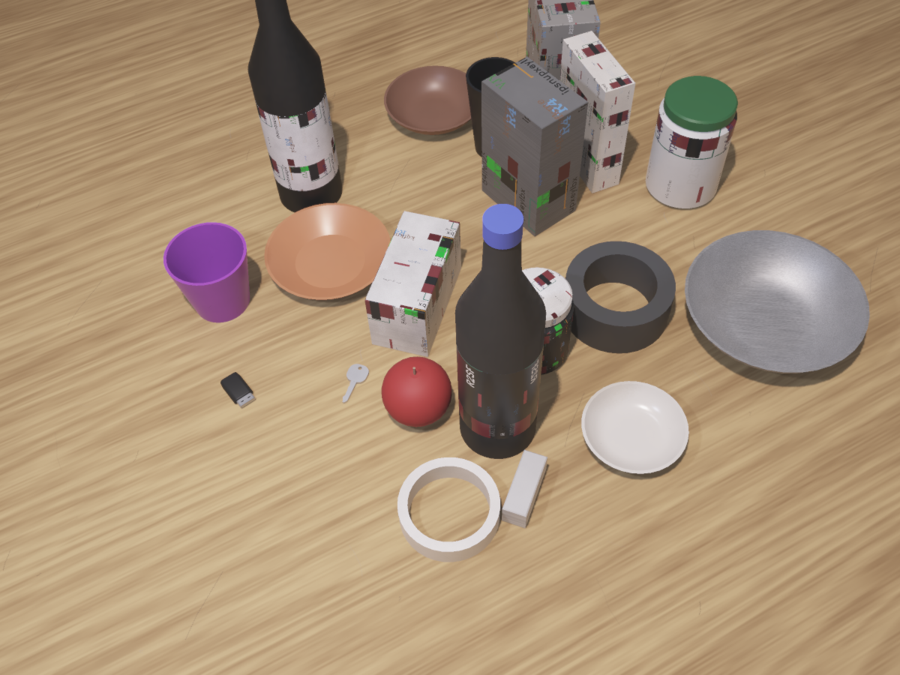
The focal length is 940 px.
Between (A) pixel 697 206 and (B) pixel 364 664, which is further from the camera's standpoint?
(A) pixel 697 206

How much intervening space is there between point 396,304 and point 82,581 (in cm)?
38.6

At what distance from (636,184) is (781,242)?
0.619 ft

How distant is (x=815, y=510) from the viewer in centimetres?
87.3

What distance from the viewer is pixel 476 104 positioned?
1.080 metres

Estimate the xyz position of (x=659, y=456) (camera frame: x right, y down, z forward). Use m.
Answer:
(0.201, 0.114, 0.903)

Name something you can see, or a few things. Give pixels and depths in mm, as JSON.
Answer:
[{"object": "bowl", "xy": [777, 301], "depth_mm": 1009}]

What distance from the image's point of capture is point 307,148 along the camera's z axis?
40.38 inches

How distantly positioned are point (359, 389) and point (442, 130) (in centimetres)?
36.3

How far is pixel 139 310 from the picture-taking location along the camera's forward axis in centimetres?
103.2

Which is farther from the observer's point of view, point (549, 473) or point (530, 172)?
point (530, 172)

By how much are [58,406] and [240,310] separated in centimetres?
20.8

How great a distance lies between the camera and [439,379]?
2.958ft

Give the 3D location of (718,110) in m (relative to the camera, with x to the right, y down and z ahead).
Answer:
(0.284, -0.240, 0.996)

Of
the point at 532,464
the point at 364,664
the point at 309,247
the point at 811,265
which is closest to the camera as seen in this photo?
the point at 364,664

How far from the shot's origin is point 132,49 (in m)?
1.296

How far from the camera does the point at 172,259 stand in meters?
0.982

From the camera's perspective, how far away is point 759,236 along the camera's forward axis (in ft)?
3.332
